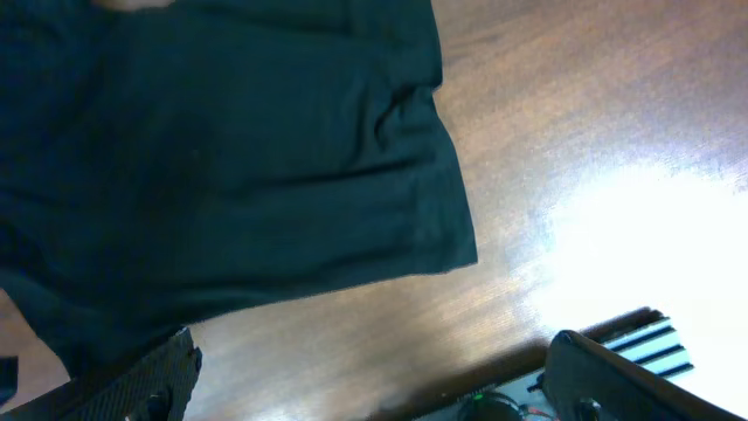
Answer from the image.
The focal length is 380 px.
Query: Figure out whether the black fabric at (229, 168) lies left or right of the hand.
Result: left
Query: Give the along-axis distance from the fingertip plane to the black fabric at (229, 168). (Unit: cm) A rough figure will do.
Result: 34 centimetres
